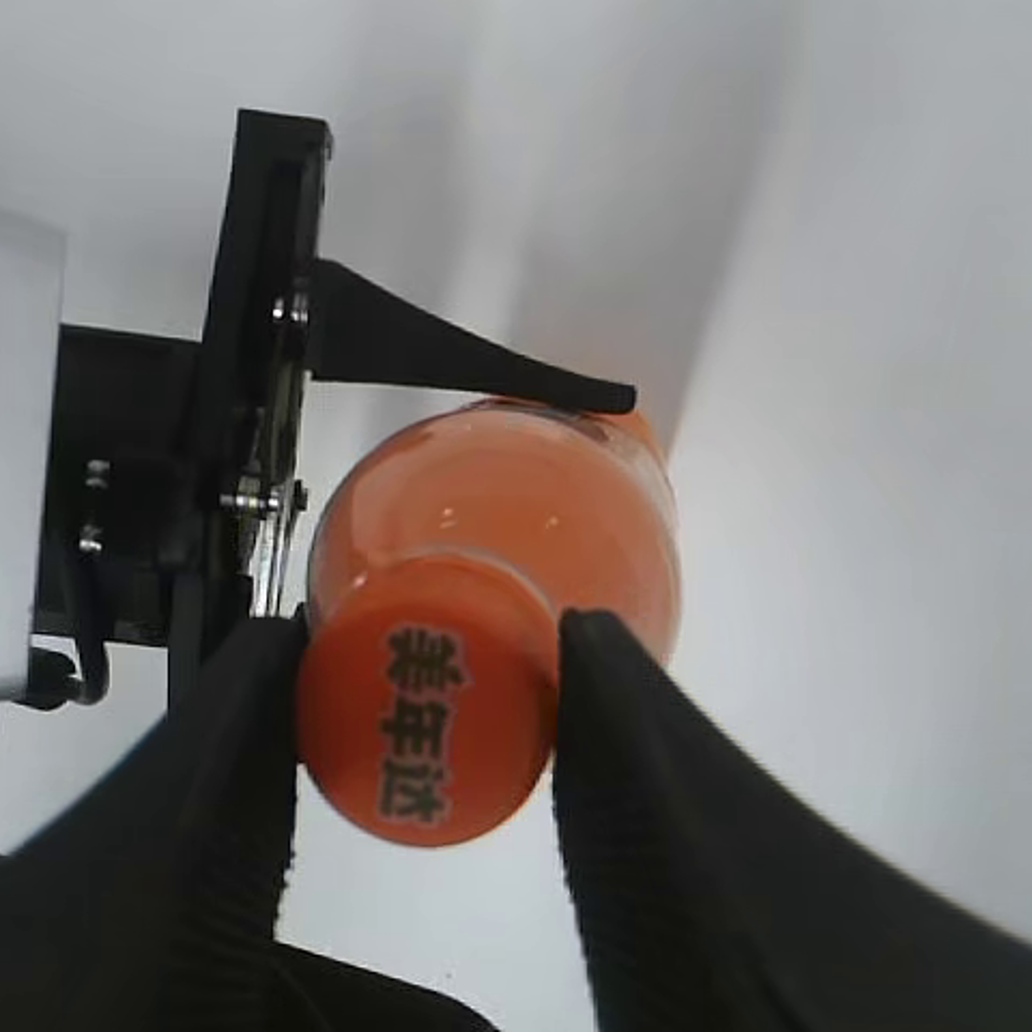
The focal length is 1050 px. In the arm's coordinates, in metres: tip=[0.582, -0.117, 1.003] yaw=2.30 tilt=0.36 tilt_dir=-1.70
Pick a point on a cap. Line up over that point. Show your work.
Cap: at (420, 729)
Going straight down, the gripper lands at: (431, 696)
Offset right in the image: about 0.000 m
Offset up in the image: about -0.001 m
Image right, in the arm's axes = (cos(yaw), sin(yaw)) = (cos(2.30), sin(2.30)) = (-0.666, 0.746)
Image up, in the arm's axes = (-sin(yaw), cos(yaw)) = (-0.746, -0.666)
Move = offset right * image right + offset up * image up = 0.000 * (-0.666, 0.746) + (-0.001) * (-0.746, -0.666) = (0.001, 0.001) m
Goal = tip + move = (0.582, -0.117) + (0.001, 0.001) = (0.583, -0.116) m
Length of the move = sqrt(0.001^2 + 0.001^2) = 0.001 m
Lined up before moving (within 0.02 m)? 0.001 < 0.02, so yes
